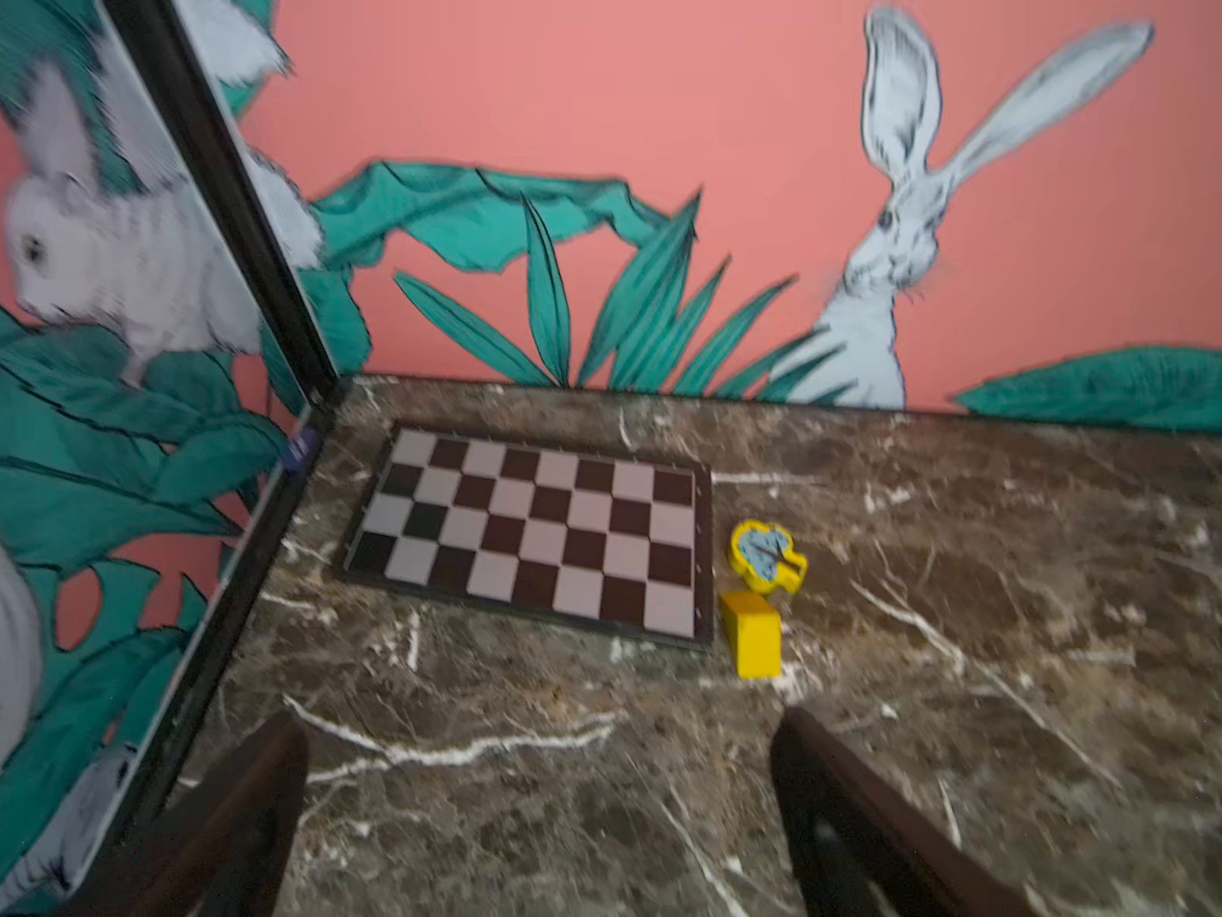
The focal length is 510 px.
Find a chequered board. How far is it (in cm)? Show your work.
Pixel: (527, 531)
Edge pixels: (366, 490), (711, 558)
Size in the image = √((711 - 366)² + (558 - 490)²) = 352 px
True size ≈ 27.7 cm
Depth = focal length · true size / size in the image = 510 · 27.7 / 352 = 40.1 cm
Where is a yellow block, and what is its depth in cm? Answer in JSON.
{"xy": [756, 643], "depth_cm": 35.7}
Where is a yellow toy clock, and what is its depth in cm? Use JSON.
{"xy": [766, 554], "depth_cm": 40.0}
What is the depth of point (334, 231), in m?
0.45
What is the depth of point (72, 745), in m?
0.33
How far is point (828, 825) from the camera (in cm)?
8.0
